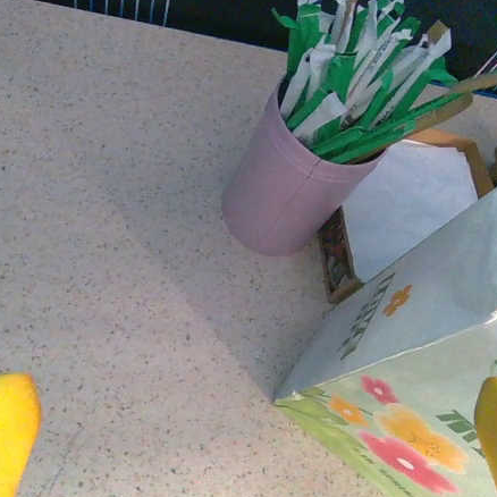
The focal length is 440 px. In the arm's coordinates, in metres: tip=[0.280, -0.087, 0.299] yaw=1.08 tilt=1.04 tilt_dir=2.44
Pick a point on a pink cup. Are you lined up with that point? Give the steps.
Pink cup: at (278, 187)
Spot straight below the gripper: (130, 466)
Gap right in the image ≈ 0.080 m
Gap up in the image ≈ 0.203 m
Image right, in the arm's axes = (cos(yaw), sin(yaw)) = (cos(1.08), sin(1.08)) = (0.471, 0.882)
Image up, in the arm's axes = (-sin(yaw), cos(yaw)) = (-0.882, 0.471)
Move = gap right × image right + gap up × image up = 0.080 × (0.471, 0.882) + 0.203 × (-0.882, 0.471) = (-0.141, 0.166) m
Target = tip + move = (0.280, -0.087) + (-0.141, 0.166) = (0.139, 0.079) m
Distance to move = √((-0.141)² + 0.166²) = 0.218 m
Lined up (within 0.02 m)? 0.218 ≥ 0.02, so no
